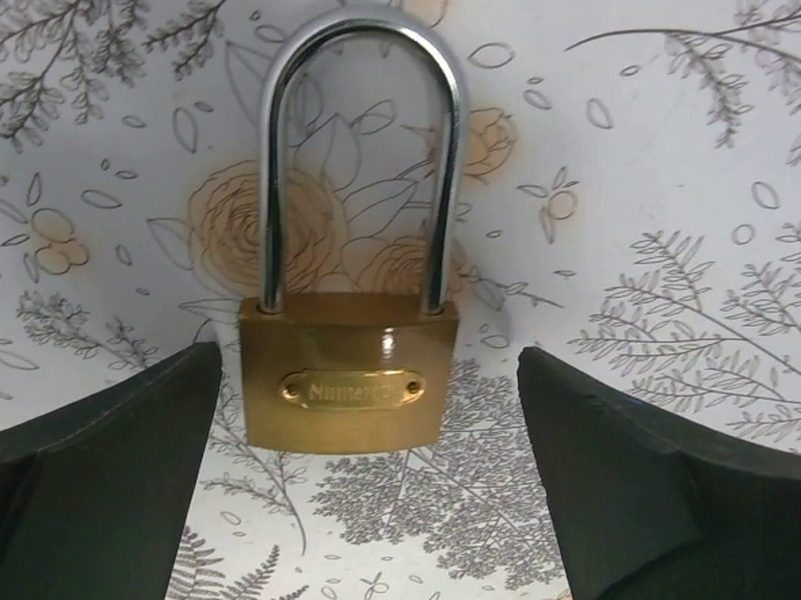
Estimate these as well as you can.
**Question:** If objects in the photo were listed from top to bottom, which of the steel shackle at pixel (361, 127) or the padlock at pixel (350, 388) would come later?
**Answer:** the padlock

**Question:** If the image were displayed upside down on a monitor, which of the steel shackle at pixel (361, 127) or the padlock at pixel (350, 388) would a viewer see further up the screen?
**Answer:** the padlock

